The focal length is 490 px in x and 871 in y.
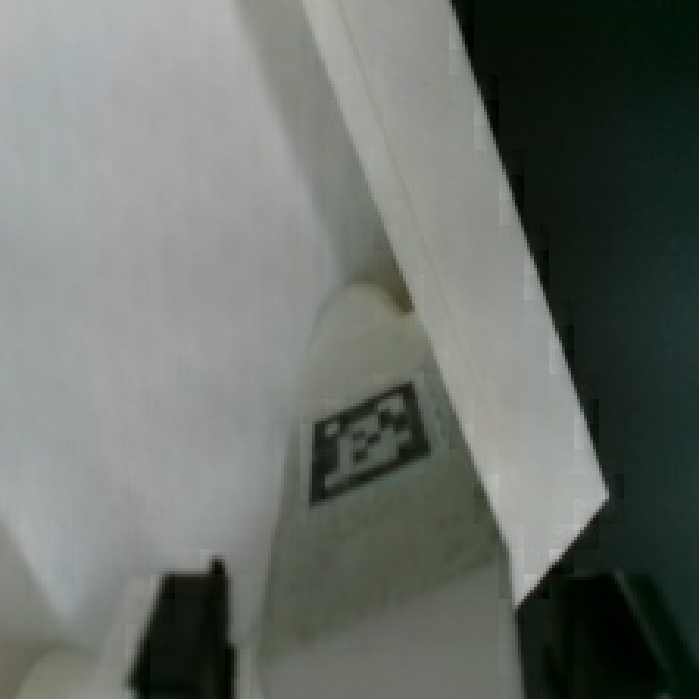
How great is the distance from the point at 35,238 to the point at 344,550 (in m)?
0.112

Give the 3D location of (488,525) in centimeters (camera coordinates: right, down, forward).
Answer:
(1.7, 1.3, 6.4)

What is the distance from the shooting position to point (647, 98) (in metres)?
0.140

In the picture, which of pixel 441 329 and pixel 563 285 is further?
pixel 563 285

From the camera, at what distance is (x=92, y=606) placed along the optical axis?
154 millimetres

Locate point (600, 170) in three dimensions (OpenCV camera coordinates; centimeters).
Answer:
(7.1, -2.8, 14.3)

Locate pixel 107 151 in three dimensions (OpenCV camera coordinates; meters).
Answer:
(-0.066, -0.029, 0.133)

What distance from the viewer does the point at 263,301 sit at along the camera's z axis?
0.466 ft

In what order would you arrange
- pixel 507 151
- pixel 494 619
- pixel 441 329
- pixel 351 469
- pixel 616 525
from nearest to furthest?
pixel 494 619 < pixel 351 469 < pixel 441 329 < pixel 507 151 < pixel 616 525

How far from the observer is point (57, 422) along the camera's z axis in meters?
0.144

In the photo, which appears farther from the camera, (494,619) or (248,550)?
(248,550)

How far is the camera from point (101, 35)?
12.9cm

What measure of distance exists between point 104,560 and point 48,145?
70 mm

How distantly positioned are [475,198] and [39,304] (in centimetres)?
12.0

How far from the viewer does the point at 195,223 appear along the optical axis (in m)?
0.138

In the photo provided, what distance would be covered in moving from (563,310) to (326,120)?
0.255 feet

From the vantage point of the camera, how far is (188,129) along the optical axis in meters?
0.133

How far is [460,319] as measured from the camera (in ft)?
0.392

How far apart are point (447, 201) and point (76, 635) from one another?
5.34 inches

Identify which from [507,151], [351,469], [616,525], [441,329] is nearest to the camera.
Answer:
[351,469]

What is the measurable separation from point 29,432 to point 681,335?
19.6cm

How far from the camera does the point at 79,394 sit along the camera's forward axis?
0.470 feet

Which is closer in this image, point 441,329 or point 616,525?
point 441,329
